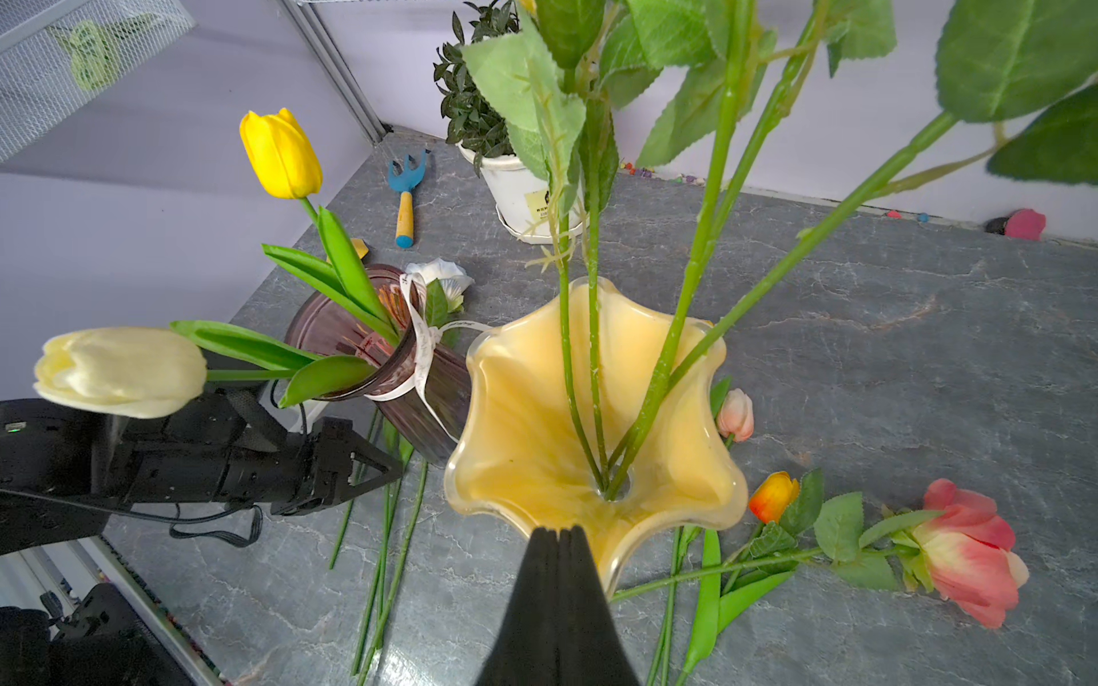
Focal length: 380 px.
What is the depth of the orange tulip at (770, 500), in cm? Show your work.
Real size ≈ 4.2 cm
Edges: (757, 517), (790, 477)
Apparent size = √((790 - 757)² + (517 - 477)²) = 52 px
Distance = focal length × real size / apparent size = 380 × 4.2 / 52 = 30.7 cm
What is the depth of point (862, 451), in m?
0.35
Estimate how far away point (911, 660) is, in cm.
28.5
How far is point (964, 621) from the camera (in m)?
0.29
